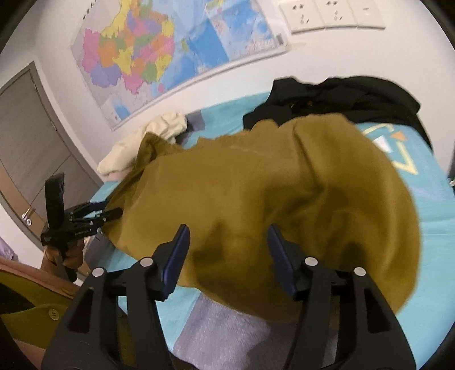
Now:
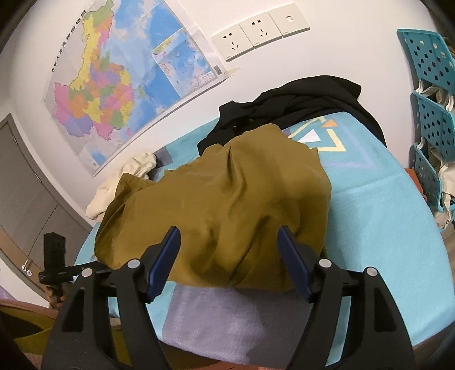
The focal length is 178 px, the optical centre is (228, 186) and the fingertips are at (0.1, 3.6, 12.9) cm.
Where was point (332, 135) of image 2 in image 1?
[402, 150]
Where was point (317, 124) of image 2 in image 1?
[385, 131]
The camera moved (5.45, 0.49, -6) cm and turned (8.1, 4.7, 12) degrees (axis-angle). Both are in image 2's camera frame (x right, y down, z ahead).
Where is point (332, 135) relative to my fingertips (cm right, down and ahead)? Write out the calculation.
In image 1: (402, 150)
Lens distortion: too large to triangulate
Depth by eye ≈ 23.9 cm
Right of the camera ≈ 16.7 cm
Down from the camera ≈ -8.2 cm
Offset = (right, down, depth) - fingertips = (16.7, -8.2, 23.9) - (0.1, 3.6, 12.9) = (16.6, -11.8, 11.0) cm
Is that point where the fingertips would close? no
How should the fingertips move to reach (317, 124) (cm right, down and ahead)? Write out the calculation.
In image 1: (385, 131)
Lens distortion: too large to triangulate
Depth by eye ≈ 28.2 cm
Right of the camera ≈ 16.4 cm
Down from the camera ≈ -11.5 cm
Offset = (right, down, depth) - fingertips = (16.4, -11.5, 28.2) - (0.1, 3.6, 12.9) = (16.3, -15.1, 15.3) cm
Is that point where the fingertips would close? no
